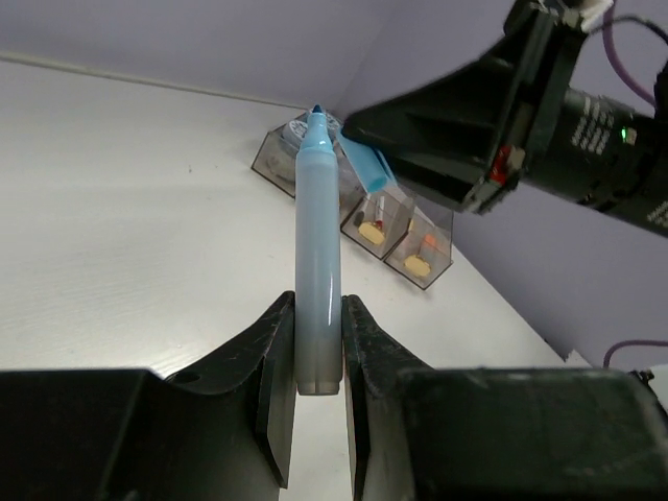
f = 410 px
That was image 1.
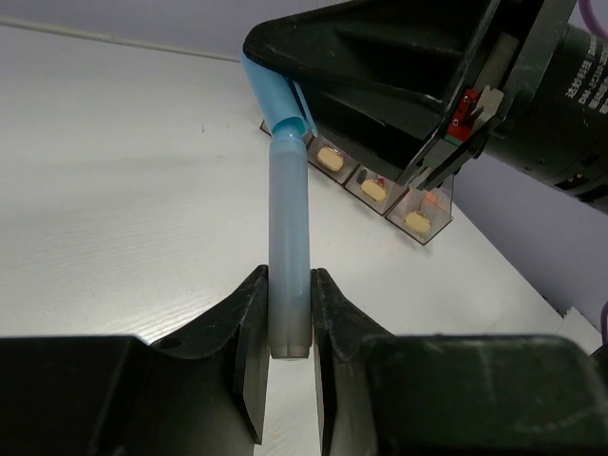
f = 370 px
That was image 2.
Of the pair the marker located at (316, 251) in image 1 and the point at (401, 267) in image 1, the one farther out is the point at (401, 267) in image 1.
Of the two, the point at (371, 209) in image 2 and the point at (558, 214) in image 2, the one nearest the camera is the point at (371, 209) in image 2.
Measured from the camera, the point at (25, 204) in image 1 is 355 mm away.
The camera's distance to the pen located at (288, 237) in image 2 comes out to 122 mm.
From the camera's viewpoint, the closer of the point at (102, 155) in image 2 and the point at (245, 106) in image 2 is the point at (102, 155) in image 2.
